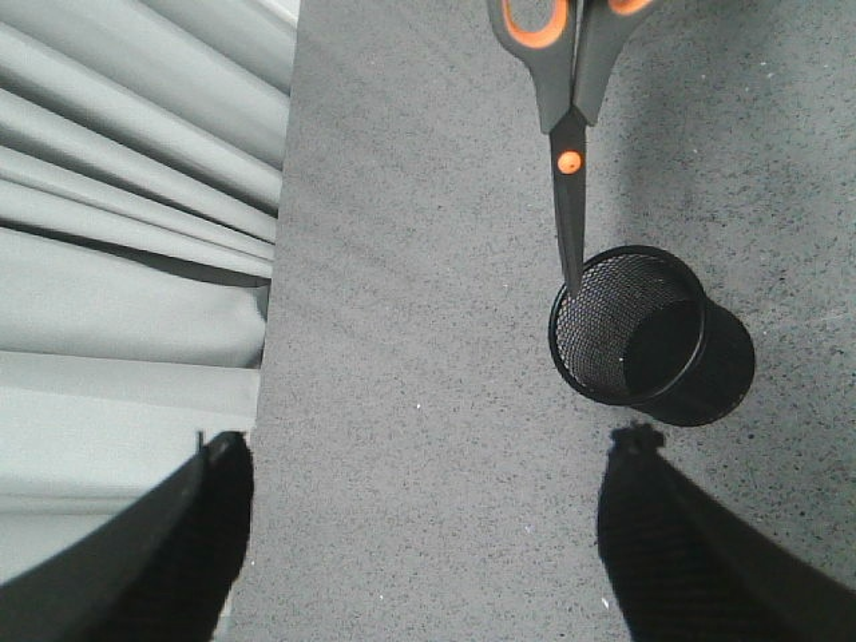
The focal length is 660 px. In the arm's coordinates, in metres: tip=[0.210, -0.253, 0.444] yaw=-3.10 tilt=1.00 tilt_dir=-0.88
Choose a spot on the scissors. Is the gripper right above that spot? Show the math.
Scissors: at (567, 133)
Spot straight below the gripper: (843, 541)
Error right in the image: about -0.033 m
Error up in the image: about 0.154 m
Image right, in the arm's axes = (cos(yaw), sin(yaw)) = (cos(-3.10), sin(-3.10)) = (-0.999, -0.042)
Image up, in the arm's axes = (-sin(yaw), cos(yaw)) = (0.042, -0.999)
Move = error right * image right + error up * image up = -0.033 * (-0.999, -0.042) + 0.154 * (0.042, -0.999) = (0.039, -0.152) m
Goal = tip + move = (0.210, -0.253) + (0.039, -0.152) = (0.249, -0.405) m
Length of the move = sqrt(0.039^2 + (-0.152)^2) = 0.157 m
Lined up (within 0.02 m)? 0.157 >= 0.02, so no
